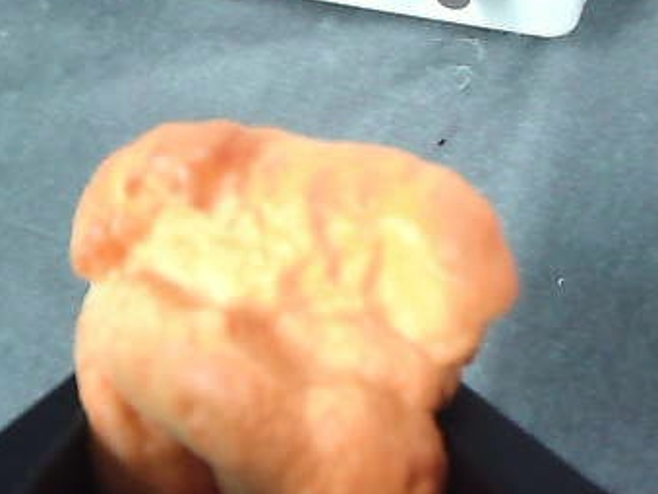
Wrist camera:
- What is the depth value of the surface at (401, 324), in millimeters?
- 91 millimeters
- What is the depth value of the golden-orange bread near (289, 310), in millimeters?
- 88 millimeters
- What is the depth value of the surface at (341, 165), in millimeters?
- 95 millimeters
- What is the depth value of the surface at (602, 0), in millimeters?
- 313 millimeters
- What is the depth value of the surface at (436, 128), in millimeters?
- 306 millimeters
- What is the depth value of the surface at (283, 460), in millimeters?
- 82 millimeters
